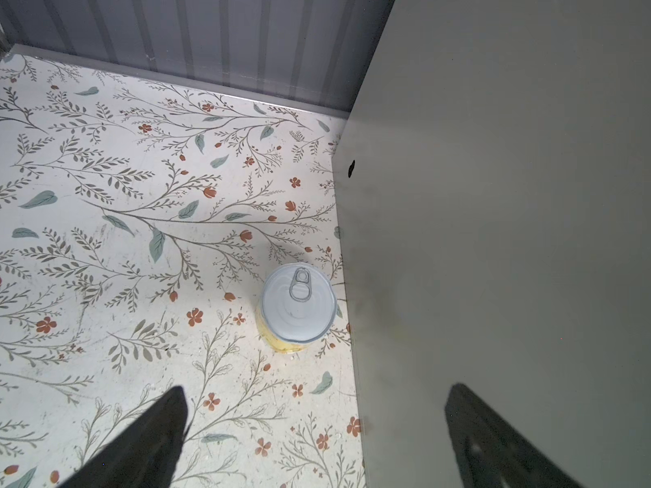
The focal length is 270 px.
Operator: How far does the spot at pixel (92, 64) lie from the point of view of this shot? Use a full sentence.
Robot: Along the camera's viewing axis, the spot at pixel (92, 64) is 39.3 cm out.
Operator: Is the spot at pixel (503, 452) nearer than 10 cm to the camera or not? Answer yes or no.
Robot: yes
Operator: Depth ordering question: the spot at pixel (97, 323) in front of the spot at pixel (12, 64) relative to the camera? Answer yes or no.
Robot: yes
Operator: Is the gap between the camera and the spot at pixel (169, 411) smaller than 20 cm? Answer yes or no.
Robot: yes
